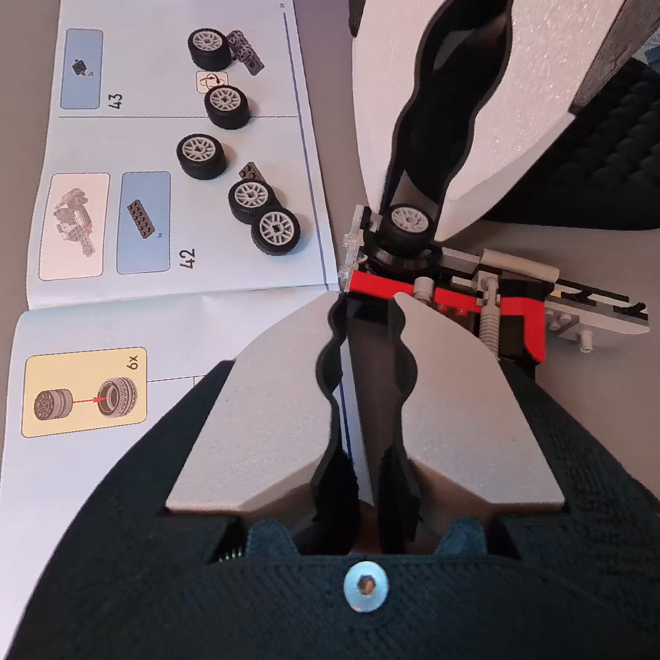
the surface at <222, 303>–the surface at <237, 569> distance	0.131 m.
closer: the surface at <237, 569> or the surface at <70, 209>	The surface at <237, 569>.
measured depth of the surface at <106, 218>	0.182 m.
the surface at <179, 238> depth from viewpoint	0.181 m.
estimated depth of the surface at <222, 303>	0.172 m.
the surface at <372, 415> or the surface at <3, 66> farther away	The surface at <3, 66>.
